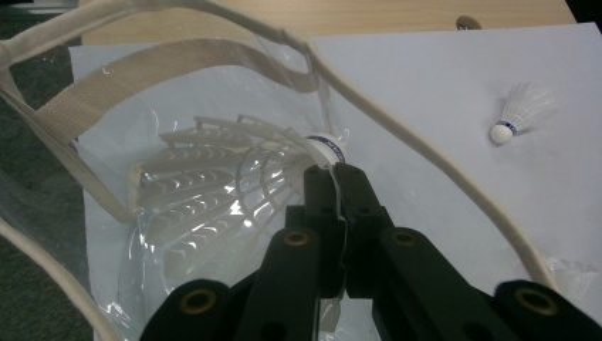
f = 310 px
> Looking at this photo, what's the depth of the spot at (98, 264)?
27.4 centimetres
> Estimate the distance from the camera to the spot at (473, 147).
40.4 centimetres
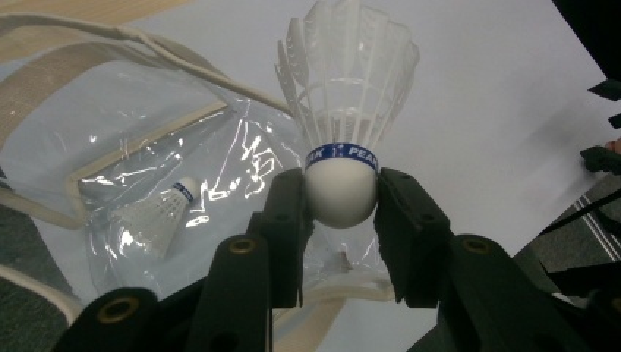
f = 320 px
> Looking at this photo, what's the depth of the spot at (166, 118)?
35.9 centimetres
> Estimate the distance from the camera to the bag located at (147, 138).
35.1 centimetres
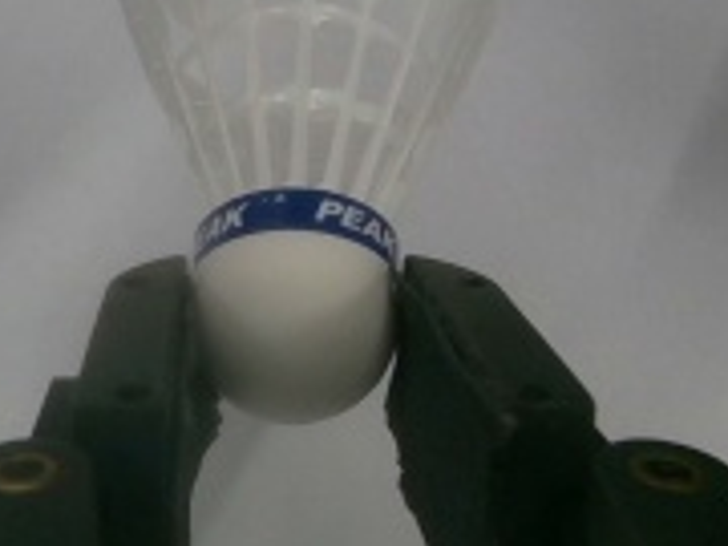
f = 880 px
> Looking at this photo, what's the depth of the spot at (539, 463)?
7.7 centimetres
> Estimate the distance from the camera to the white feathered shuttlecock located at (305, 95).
9.2 centimetres
